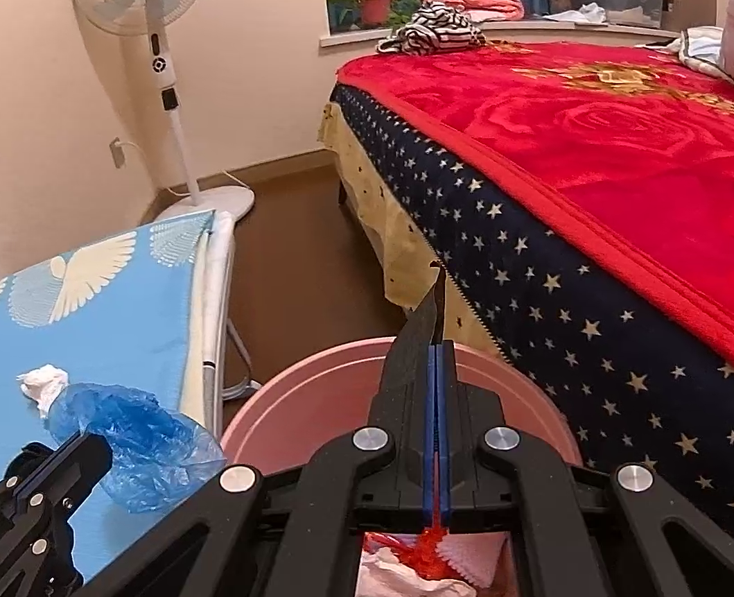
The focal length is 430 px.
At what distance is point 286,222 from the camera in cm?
134.8

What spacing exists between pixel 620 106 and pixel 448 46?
0.58 meters

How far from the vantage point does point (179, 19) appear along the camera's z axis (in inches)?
45.33

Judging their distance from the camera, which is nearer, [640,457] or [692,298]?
[692,298]

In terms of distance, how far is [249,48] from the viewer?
50.91 inches

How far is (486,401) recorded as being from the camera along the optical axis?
94 mm

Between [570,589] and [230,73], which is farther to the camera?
[230,73]

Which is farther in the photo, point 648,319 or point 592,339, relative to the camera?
point 592,339

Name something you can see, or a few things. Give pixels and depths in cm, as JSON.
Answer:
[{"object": "pink bin", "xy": [296, 394], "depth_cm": 34.2}]

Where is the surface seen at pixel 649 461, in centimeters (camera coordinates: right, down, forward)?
(13.4, 8.5, 16.5)

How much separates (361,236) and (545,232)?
0.99 meters

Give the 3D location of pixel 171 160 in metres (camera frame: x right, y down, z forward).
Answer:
(-0.767, -0.499, 1.455)

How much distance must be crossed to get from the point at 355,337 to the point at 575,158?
67.7cm

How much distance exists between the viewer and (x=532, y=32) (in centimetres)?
143.4

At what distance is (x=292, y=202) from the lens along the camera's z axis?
57.65 inches

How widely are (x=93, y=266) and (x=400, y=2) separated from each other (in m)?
1.69

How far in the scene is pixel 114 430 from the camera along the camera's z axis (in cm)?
17.2

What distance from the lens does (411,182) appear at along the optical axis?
0.44m
